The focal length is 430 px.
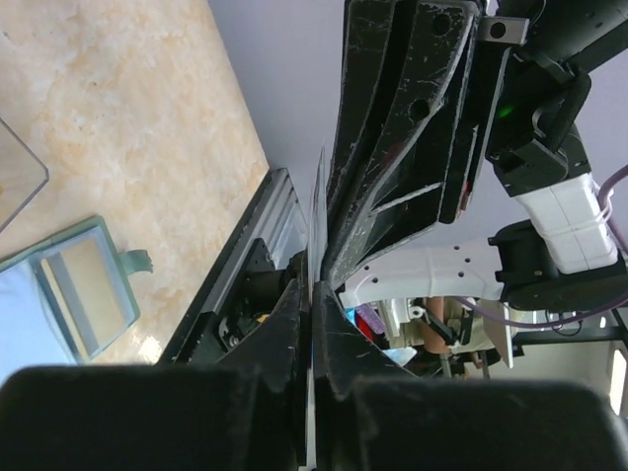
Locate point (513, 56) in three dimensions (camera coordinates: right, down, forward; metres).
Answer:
(0.122, -0.109, 0.260)

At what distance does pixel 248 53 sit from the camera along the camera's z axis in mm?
717

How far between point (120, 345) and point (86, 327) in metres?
0.050

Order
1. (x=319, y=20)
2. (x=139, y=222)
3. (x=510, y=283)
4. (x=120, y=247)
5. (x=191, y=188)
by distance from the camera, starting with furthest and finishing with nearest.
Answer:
1. (x=319, y=20)
2. (x=191, y=188)
3. (x=510, y=283)
4. (x=139, y=222)
5. (x=120, y=247)

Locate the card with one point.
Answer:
(318,210)

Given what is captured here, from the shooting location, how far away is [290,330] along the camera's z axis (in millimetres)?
95

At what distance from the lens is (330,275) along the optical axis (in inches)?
6.58

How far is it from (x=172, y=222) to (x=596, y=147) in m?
0.682

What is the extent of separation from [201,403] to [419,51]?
17.3 centimetres

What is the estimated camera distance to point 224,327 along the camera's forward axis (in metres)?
0.539

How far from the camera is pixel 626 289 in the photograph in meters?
0.428

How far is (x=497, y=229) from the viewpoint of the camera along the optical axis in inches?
32.01

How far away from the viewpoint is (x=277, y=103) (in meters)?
0.764

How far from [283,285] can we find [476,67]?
0.420 m

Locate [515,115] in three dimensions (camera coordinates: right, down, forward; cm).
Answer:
(13.5, -8.0, 28.5)

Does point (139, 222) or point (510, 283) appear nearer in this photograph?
point (139, 222)

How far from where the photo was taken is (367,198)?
0.173 m

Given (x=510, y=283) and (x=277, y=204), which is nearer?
(x=510, y=283)
